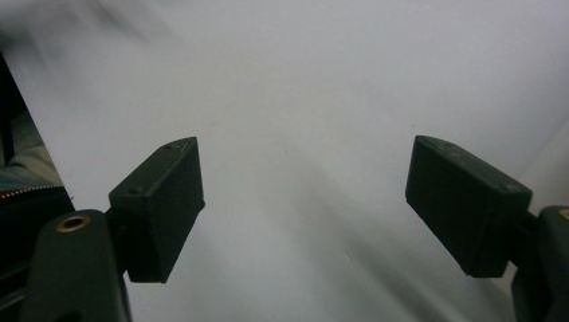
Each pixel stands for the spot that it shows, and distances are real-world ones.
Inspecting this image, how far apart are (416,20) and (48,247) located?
0.827 feet

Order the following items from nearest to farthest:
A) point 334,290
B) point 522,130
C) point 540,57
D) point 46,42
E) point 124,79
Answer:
point 334,290
point 522,130
point 540,57
point 124,79
point 46,42

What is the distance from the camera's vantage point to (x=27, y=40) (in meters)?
0.30

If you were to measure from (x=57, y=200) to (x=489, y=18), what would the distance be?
0.33m

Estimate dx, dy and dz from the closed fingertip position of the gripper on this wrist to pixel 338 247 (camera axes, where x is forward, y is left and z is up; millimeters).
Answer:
(33, -18, -37)

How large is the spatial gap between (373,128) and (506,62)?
0.10 m

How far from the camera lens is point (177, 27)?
0.888 ft

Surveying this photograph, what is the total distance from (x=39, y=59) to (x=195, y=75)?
177mm

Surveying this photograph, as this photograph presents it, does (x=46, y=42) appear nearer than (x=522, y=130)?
No

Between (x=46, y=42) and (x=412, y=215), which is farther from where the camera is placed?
(x=46, y=42)

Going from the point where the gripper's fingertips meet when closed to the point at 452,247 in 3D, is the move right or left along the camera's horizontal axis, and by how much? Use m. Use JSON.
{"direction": "right", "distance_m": 0.040}

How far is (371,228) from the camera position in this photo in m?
0.15

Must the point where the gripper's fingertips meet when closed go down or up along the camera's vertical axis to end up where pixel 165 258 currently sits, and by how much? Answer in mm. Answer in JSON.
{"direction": "down", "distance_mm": 19}

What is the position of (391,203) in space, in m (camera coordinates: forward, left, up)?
(0.152, -0.056, -0.022)

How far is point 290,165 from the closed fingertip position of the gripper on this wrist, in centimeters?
6.3

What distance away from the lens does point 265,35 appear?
24.2 cm

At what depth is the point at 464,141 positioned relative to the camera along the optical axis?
0.16 metres

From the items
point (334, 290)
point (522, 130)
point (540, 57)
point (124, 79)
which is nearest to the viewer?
point (334, 290)

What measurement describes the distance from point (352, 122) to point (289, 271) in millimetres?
96

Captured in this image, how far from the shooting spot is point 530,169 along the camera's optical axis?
14.8cm

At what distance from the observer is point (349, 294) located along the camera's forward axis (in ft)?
0.44

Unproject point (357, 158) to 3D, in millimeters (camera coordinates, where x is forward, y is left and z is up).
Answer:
(169, -43, 1)

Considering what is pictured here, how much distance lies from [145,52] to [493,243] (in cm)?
28.2

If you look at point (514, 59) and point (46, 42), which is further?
point (46, 42)

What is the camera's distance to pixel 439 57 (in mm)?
198

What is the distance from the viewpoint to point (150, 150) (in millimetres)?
199

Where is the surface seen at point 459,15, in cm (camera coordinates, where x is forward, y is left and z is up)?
(21.5, -13.0, 10.8)
